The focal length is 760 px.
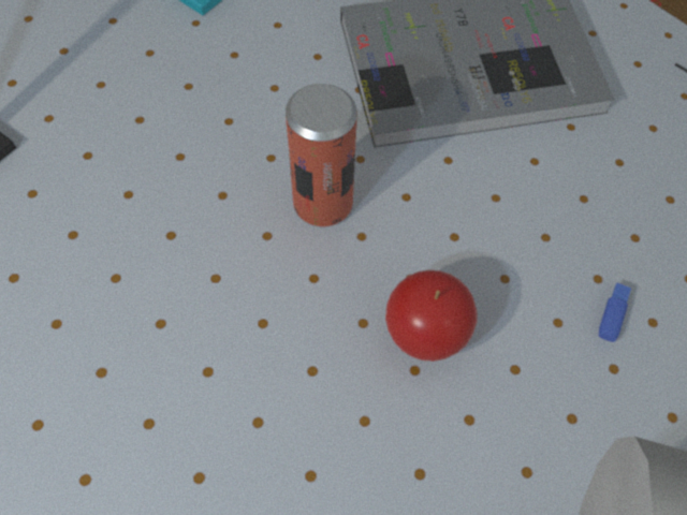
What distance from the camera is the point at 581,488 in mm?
563

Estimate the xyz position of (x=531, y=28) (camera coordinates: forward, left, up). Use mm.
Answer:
(752, -190, 231)

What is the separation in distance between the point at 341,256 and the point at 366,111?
158 mm

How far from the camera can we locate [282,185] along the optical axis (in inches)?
26.97

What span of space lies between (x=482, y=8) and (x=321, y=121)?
0.31m

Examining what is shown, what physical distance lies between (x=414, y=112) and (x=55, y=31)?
36.7 cm

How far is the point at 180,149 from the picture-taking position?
70.1cm

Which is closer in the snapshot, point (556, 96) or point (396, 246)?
point (396, 246)

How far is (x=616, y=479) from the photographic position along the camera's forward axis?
297 mm

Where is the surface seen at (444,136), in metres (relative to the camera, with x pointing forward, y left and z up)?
(0.712, -0.096, 0.115)

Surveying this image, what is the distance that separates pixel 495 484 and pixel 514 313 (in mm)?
143

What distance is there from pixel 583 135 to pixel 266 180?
0.30 m

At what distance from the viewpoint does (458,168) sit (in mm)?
696

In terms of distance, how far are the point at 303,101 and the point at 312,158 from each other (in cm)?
4.2

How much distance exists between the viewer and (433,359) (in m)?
0.58

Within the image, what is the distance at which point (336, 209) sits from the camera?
0.64 metres

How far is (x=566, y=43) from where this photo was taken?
743 mm

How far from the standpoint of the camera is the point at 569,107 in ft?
2.33

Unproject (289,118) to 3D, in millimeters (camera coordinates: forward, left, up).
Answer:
(556, 39, 102)
